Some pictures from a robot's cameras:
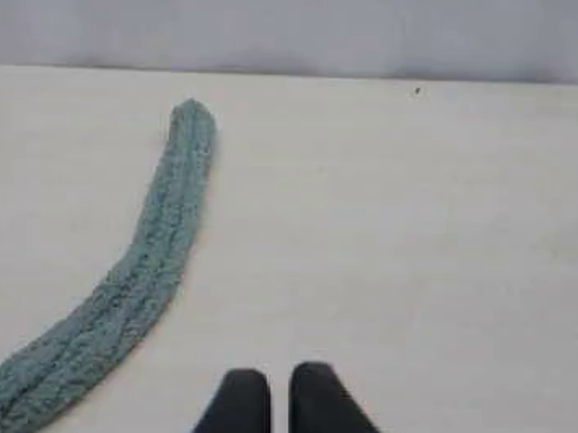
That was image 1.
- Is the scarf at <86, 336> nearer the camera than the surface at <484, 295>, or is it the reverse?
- The scarf at <86, 336> is in front.
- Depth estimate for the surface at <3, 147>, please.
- The depth is 54.5 cm.
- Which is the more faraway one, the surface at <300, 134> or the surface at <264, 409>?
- The surface at <300, 134>, by depth.
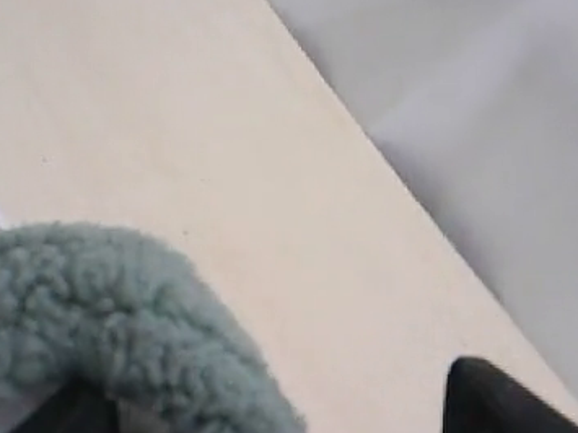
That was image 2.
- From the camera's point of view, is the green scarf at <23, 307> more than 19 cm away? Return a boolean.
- false
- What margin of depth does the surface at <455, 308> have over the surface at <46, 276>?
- That's about 32.9 cm.
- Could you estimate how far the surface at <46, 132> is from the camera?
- Around 34.3 cm.
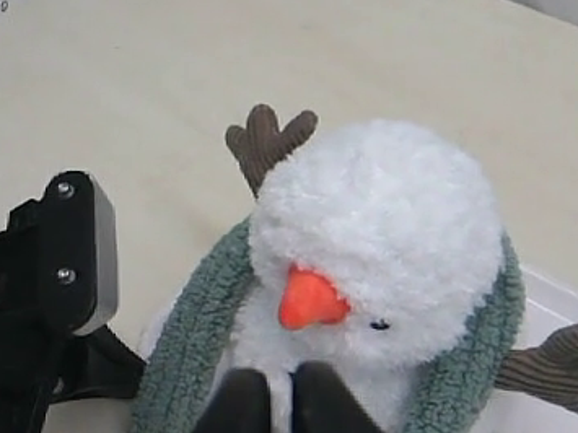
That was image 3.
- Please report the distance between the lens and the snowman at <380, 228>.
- Its depth is about 26.8 cm.
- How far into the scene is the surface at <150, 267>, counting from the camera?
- Its depth is about 52.4 cm.
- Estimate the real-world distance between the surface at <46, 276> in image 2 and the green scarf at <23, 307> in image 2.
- Somewhere around 0.6 cm.
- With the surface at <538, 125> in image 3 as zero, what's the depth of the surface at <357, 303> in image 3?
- My estimate is -30.0 cm.
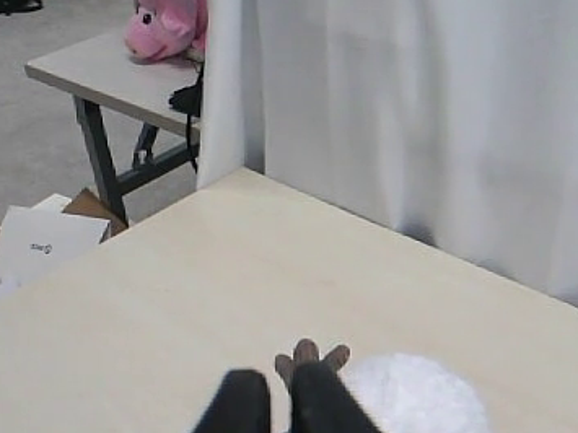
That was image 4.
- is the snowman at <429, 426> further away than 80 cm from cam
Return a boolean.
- false
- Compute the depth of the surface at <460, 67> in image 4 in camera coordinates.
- Its depth is about 72.7 cm.
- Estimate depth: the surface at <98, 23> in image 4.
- 347.3 cm.
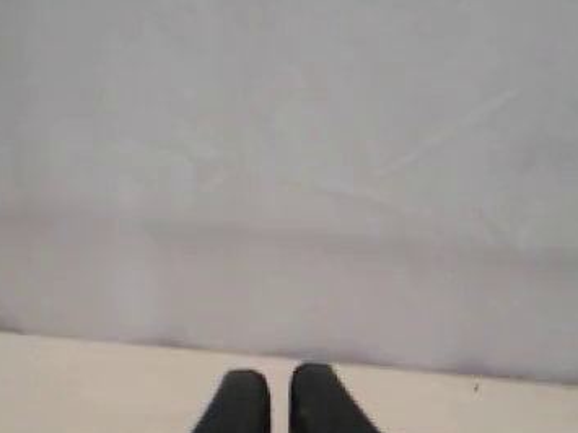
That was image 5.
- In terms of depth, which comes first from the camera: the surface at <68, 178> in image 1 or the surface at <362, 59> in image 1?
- The surface at <68, 178> in image 1 is nearer the lens.
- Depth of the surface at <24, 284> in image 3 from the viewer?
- About 32.7 cm.
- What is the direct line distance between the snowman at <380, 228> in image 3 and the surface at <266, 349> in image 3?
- Roughly 11.5 cm in a straight line.
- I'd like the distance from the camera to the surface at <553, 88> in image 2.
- Around 38.9 cm.
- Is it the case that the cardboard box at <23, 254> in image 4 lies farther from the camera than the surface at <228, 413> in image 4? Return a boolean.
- true
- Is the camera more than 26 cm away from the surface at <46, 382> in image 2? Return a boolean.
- false
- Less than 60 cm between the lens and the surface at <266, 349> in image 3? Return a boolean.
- true
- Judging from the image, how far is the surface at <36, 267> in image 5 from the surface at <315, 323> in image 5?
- They're about 25.6 cm apart.
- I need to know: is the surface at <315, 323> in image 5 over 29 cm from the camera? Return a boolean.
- true
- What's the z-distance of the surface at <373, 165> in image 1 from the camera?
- 56.8 cm or so.
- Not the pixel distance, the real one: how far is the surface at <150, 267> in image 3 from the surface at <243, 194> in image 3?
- 8.4 cm
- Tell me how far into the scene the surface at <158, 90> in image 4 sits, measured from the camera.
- Roughly 121.5 cm from the viewpoint.
